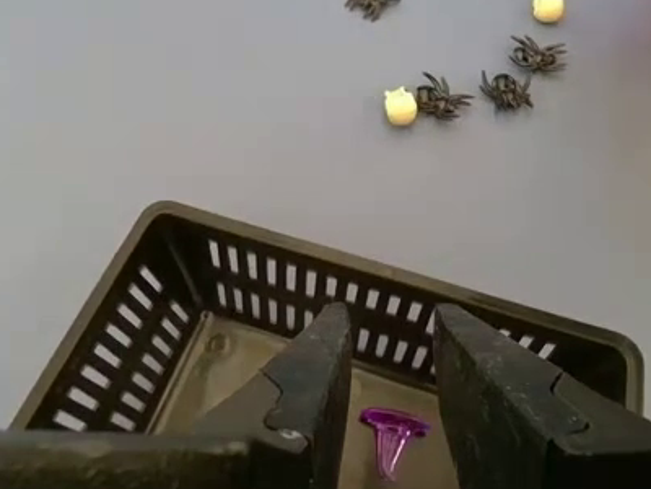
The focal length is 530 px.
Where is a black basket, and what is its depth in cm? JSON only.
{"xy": [210, 307], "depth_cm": 19.9}
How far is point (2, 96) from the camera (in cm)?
26.7
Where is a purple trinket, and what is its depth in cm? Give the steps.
Position in the image: (391, 432)
Edges: (360, 418), (404, 450)
Size in the image = sqrt((404 - 360)**2 + (450 - 418)**2) = 54 px
Physical size ~ 1.8 cm
Depth = focal length * physical size / size in the image = 530 * 1.8 / 54 = 17.7 cm
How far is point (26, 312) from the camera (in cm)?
20.8
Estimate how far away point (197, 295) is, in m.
0.193
